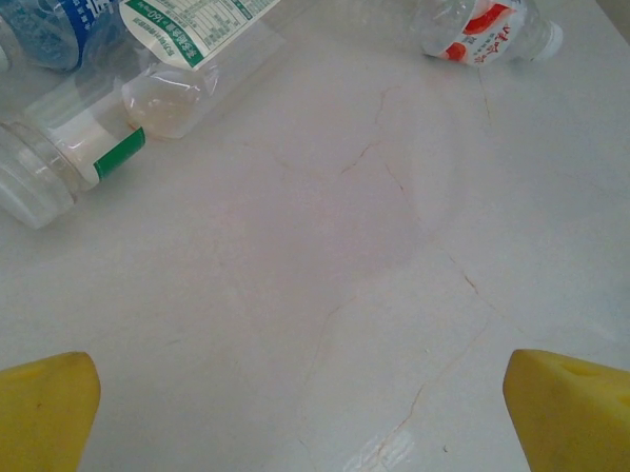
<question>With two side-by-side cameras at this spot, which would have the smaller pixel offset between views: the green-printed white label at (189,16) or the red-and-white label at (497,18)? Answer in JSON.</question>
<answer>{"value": "the red-and-white label"}</answer>
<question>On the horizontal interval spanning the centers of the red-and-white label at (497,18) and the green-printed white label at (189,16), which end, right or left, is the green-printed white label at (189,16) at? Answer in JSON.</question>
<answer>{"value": "left"}</answer>
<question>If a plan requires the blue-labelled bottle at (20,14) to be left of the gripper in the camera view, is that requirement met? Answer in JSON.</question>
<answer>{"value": "yes"}</answer>
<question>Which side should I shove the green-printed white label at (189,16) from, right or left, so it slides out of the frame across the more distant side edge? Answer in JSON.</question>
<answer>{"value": "left"}</answer>
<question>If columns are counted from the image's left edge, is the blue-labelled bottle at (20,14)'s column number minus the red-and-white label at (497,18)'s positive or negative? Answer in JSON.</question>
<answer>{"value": "negative"}</answer>
